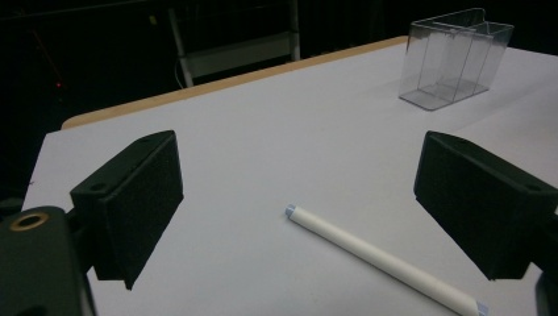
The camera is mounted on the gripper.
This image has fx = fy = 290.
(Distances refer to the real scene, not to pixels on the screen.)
The estimated distance from point (29,200) to point (467,121) is 51.2 cm.
The estimated distance from point (273,208) to point (427,224) is 13.1 cm.
The estimated distance from point (30,133) to point (94,221) is 163.8 cm.
The range from the camera to point (273,208) is 26.4 cm.
From the lens, point (427,224) is about 23.4 cm away.
